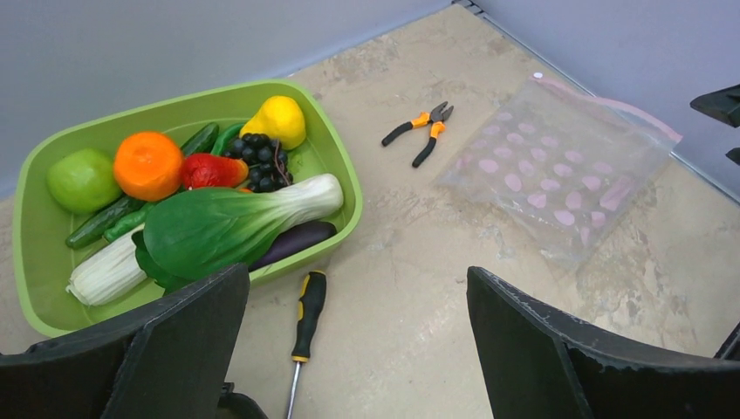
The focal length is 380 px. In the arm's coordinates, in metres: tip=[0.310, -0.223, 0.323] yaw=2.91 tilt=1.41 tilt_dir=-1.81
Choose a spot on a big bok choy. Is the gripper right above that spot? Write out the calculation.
Big bok choy: at (214, 227)
Spot straight below the gripper: (355, 387)
Gap right in the picture ~ -0.137 m
Gap up in the picture ~ 0.119 m
Picture right, in the arm's axes = (cos(yaw), sin(yaw)) = (cos(2.91), sin(2.91)) = (-0.973, 0.230)
Picture up, in the arm's axes = (-sin(yaw), cos(yaw)) = (-0.230, -0.973)
Move = gap right * picture right + gap up * picture up = -0.137 * (-0.973, 0.230) + 0.119 * (-0.230, -0.973) = (0.106, -0.147) m
New position = tip + move = (0.310, -0.223) + (0.106, -0.147) = (0.416, -0.370) m
Distance to move = sqrt(0.106**2 + (-0.147)**2) = 0.181 m
Lined up (within 0.02 m)? 0.181 >= 0.02, so no
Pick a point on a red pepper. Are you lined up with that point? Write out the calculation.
Red pepper: at (208, 170)
Spot straight below the gripper: (355, 387)
Gap right in the picture ~ -0.176 m
Gap up in the picture ~ 0.214 m
Picture right, in the arm's axes = (cos(yaw), sin(yaw)) = (cos(2.91), sin(2.91)) = (-0.973, 0.230)
Picture up, in the arm's axes = (-sin(yaw), cos(yaw)) = (-0.230, -0.973)
Move = gap right * picture right + gap up * picture up = -0.176 * (-0.973, 0.230) + 0.214 * (-0.230, -0.973) = (0.122, -0.249) m
New position = tip + move = (0.310, -0.223) + (0.122, -0.249) = (0.432, -0.472) m
Distance to move = sqrt(0.122**2 + (-0.249)**2) = 0.277 m
Lined up (within 0.02 m)? 0.277 >= 0.02, so no
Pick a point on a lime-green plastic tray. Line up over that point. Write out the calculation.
Lime-green plastic tray: at (44, 261)
Spot straight below the gripper: (355, 387)
Gap right in the picture ~ -0.335 m
Gap up in the picture ~ 0.110 m
Picture right, in the arm's axes = (cos(yaw), sin(yaw)) = (cos(2.91), sin(2.91)) = (-0.973, 0.230)
Picture up, in the arm's axes = (-sin(yaw), cos(yaw)) = (-0.230, -0.973)
Move = gap right * picture right + gap up * picture up = -0.335 * (-0.973, 0.230) + 0.110 * (-0.230, -0.973) = (0.301, -0.184) m
New position = tip + move = (0.310, -0.223) + (0.301, -0.184) = (0.611, -0.407) m
Distance to move = sqrt(0.301**2 + (-0.184)**2) = 0.353 m
Lined up before the move (within 0.02 m)? 0.353 >= 0.02, so no
